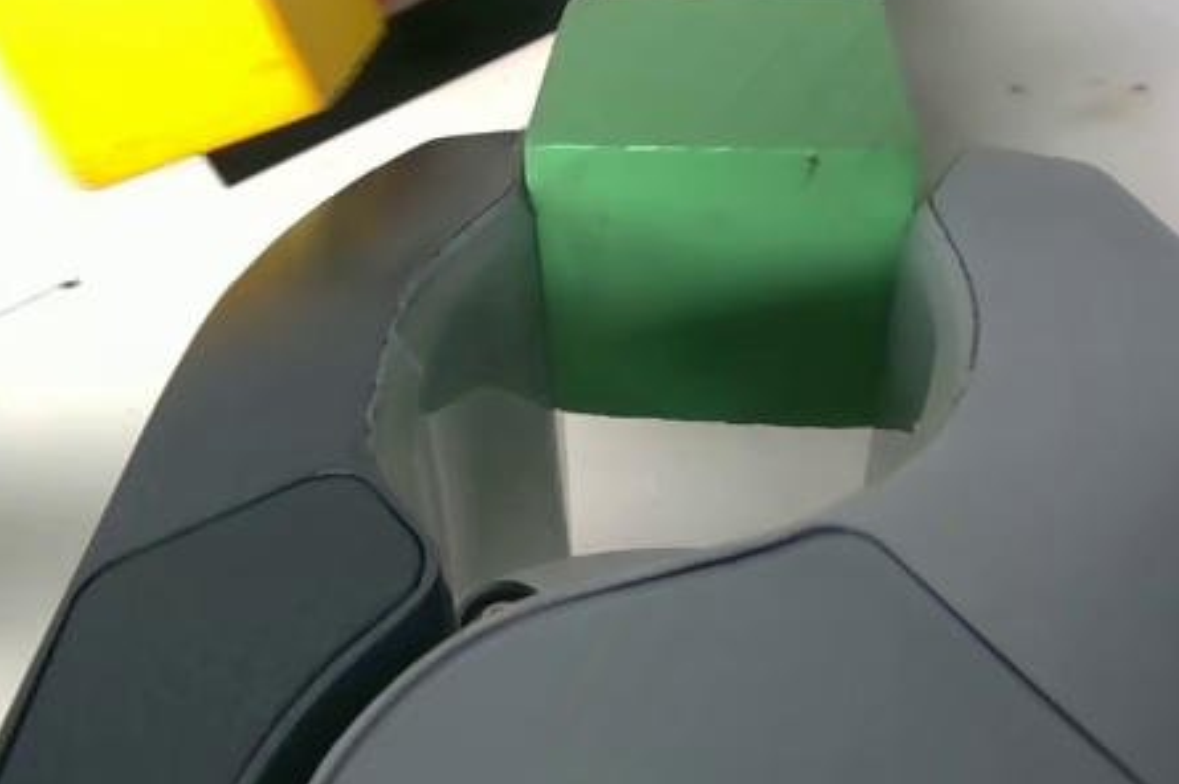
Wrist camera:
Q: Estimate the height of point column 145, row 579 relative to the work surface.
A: 15.9 cm.
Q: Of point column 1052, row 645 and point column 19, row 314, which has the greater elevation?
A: Point column 1052, row 645.
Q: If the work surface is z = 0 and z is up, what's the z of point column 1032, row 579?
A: 16.2 cm.
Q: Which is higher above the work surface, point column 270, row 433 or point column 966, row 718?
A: Point column 966, row 718.
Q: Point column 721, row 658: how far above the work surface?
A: 16.7 cm.
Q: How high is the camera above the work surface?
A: 20.7 cm.
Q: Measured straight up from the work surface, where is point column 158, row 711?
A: 16.9 cm.
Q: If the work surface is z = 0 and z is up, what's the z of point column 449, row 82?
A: 0.0 cm.
